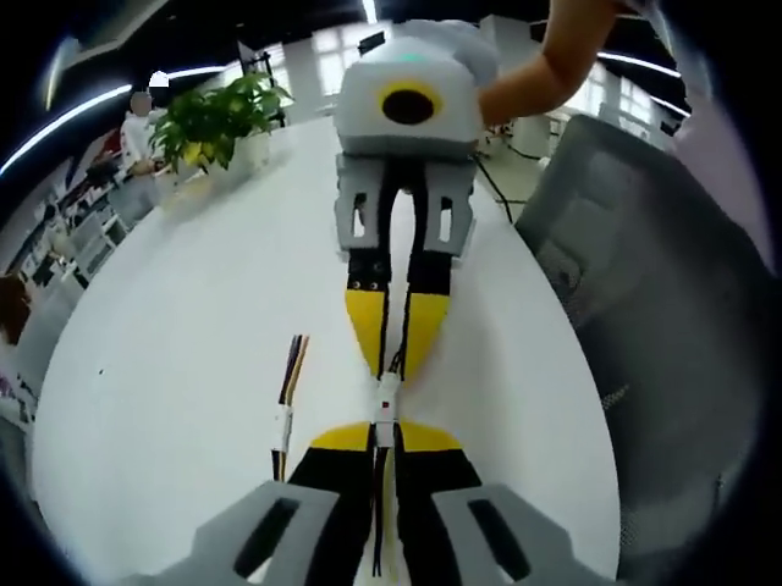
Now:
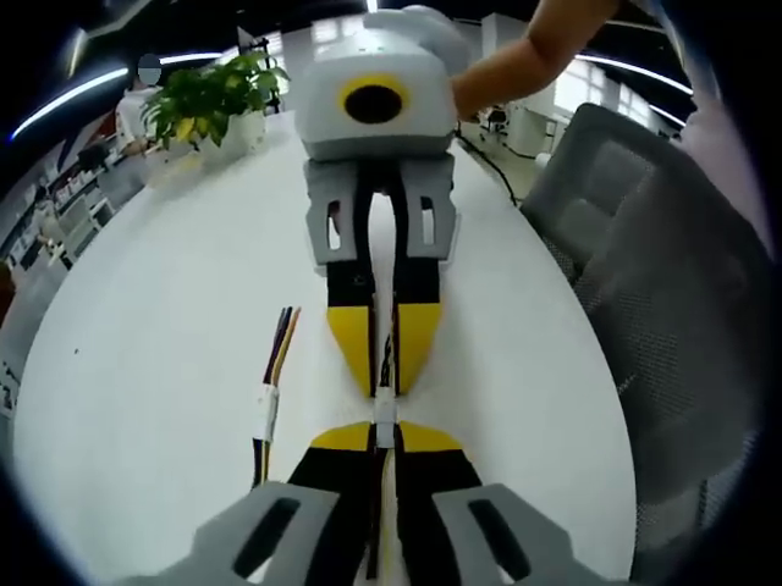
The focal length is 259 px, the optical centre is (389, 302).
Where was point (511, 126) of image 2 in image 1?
[516, 127]
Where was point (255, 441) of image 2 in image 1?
[274, 452]
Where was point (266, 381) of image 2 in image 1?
[281, 401]
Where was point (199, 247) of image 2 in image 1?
[213, 273]
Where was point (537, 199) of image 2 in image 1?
[534, 207]
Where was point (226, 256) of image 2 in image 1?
[240, 283]
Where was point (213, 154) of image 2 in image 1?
[221, 177]
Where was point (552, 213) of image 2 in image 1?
[548, 220]
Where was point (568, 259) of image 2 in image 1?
[566, 269]
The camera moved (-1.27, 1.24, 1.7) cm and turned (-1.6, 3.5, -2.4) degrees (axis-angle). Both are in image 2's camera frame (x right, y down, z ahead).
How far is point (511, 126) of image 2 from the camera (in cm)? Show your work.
Same point in image 1: (516, 127)
Lens distortion: too large to triangulate
Depth by eye ≈ 276.2 cm
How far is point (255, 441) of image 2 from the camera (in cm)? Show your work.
Same point in image 1: (274, 452)
Lens distortion: too large to triangulate
Depth by eye ≈ 11.4 cm
